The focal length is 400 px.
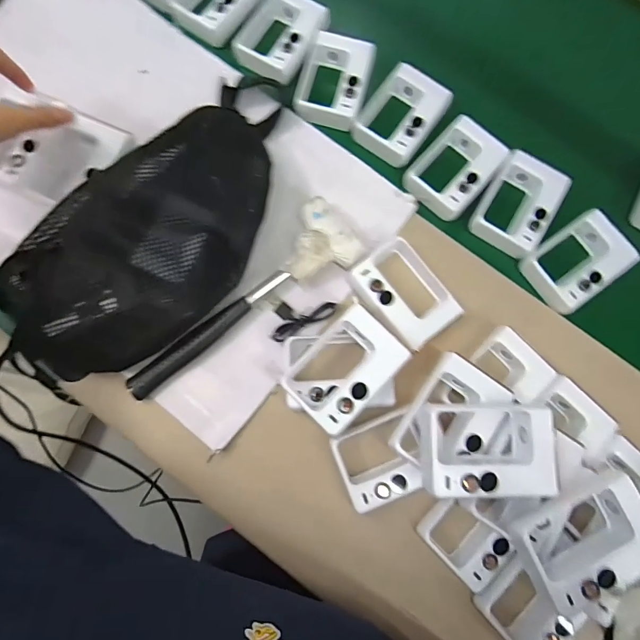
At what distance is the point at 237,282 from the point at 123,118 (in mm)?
240

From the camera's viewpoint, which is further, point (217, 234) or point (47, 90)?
point (47, 90)

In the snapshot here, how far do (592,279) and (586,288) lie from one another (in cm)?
1.3

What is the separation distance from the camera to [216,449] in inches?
13.66

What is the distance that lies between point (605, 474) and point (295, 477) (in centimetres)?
24.6

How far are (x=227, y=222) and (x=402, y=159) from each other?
0.621 ft

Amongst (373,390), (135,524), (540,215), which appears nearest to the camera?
(373,390)

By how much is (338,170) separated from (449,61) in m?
0.818

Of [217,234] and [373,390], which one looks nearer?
[373,390]

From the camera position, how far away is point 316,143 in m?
0.422

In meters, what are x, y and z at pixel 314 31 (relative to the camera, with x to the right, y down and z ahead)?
(-0.005, -0.313, 0.438)

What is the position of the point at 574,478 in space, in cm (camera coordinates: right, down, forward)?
(20.3, 12.7, 32.1)

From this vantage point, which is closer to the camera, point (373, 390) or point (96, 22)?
point (373, 390)

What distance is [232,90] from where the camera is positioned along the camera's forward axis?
42.0 cm

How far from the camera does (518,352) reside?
37.0cm

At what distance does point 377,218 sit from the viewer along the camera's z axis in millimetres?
412

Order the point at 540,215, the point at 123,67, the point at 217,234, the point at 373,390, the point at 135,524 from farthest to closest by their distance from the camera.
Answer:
the point at 135,524 > the point at 123,67 > the point at 540,215 > the point at 217,234 > the point at 373,390

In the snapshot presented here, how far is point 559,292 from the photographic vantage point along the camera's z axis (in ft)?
1.267

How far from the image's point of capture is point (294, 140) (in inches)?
16.49

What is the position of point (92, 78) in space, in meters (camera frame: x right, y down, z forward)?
(-0.248, -0.263, 0.440)

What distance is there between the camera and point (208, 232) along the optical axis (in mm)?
355

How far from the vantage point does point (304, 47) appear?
433 millimetres

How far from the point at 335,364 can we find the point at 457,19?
998 mm
